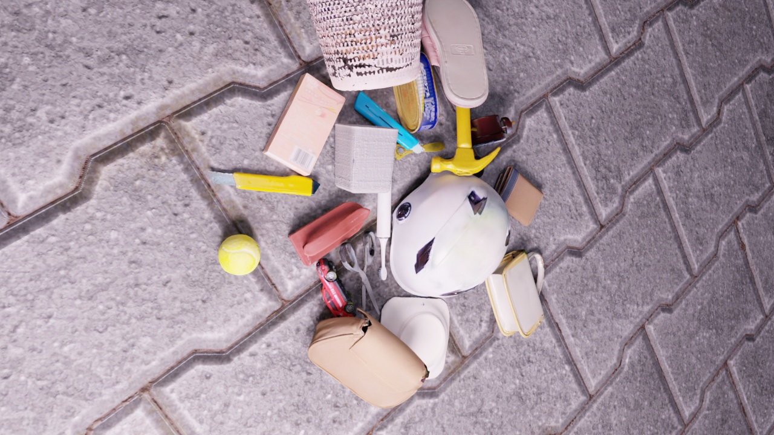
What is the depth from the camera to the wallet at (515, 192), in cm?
120.0
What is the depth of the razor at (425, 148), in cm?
107.5
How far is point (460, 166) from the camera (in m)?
1.113
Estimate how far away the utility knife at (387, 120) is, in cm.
102.8
